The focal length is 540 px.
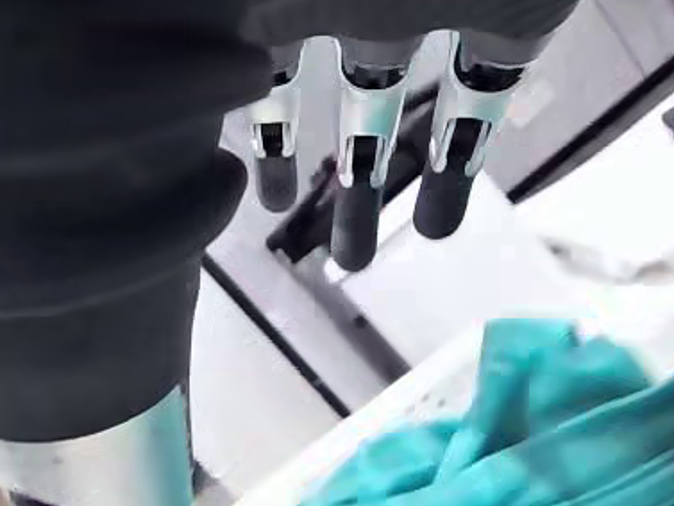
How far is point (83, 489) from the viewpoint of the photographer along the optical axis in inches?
3.16

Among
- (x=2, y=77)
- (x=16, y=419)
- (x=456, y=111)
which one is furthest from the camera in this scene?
(x=456, y=111)

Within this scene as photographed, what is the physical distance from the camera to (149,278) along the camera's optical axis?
5.8cm

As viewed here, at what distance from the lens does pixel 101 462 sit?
0.259 feet

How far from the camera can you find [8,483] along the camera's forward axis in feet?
0.26

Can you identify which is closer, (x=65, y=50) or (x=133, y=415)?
(x=65, y=50)

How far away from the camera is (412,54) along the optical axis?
149mm

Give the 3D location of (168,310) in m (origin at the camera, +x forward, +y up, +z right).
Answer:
(0.069, -0.008, -0.022)

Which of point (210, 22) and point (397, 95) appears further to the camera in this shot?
point (397, 95)

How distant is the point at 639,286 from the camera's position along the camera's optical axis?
1.850 feet

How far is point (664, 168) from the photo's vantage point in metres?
0.70

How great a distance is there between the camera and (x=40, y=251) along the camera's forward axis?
0.05m

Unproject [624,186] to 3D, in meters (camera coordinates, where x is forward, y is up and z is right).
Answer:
(0.723, 0.077, 0.349)

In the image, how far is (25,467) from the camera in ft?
0.25

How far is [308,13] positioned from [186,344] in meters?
0.05

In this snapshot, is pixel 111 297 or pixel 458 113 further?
pixel 458 113

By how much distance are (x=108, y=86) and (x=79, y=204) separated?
0.039 feet

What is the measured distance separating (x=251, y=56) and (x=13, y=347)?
45 mm

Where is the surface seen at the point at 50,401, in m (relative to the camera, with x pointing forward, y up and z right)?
(0.070, -0.020, -0.040)

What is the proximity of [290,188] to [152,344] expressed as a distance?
104 mm

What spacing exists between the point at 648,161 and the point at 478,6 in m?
0.76

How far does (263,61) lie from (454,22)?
2.8cm

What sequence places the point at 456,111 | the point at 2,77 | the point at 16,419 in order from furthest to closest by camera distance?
1. the point at 456,111
2. the point at 16,419
3. the point at 2,77
